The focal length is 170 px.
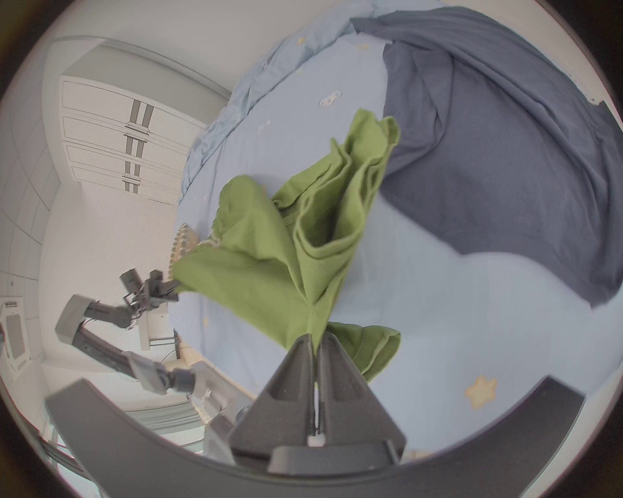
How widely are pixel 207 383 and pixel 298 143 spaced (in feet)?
2.218

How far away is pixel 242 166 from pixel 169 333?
348.5 cm

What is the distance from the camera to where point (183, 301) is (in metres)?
0.636

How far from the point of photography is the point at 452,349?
0.114 metres

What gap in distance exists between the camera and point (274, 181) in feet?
1.042

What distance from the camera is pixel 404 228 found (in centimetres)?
16.3

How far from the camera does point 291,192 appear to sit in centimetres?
25.2

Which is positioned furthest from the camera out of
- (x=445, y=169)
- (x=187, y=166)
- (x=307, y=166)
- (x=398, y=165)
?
(x=187, y=166)

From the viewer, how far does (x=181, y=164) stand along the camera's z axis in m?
1.328

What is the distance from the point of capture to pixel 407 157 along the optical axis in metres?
0.155

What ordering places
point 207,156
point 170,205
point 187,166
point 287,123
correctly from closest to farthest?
1. point 287,123
2. point 207,156
3. point 187,166
4. point 170,205

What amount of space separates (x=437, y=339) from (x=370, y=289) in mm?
87

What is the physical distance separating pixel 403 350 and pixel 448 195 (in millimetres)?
162

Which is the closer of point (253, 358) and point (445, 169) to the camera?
point (445, 169)

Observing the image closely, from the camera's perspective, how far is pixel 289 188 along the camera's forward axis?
0.254 m

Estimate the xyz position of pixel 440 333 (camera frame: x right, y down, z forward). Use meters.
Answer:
(0.124, 0.080, 0.125)

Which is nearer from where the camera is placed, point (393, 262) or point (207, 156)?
point (393, 262)

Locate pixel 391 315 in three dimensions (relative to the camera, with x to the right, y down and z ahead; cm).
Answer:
(8.4, 6.9, 15.7)

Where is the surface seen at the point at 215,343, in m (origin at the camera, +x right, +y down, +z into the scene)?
(-0.262, 0.258, 0.388)

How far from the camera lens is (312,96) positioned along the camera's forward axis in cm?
29.4

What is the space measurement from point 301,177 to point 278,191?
47mm

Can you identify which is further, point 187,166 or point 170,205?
point 170,205

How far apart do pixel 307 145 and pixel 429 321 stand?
1.038 ft
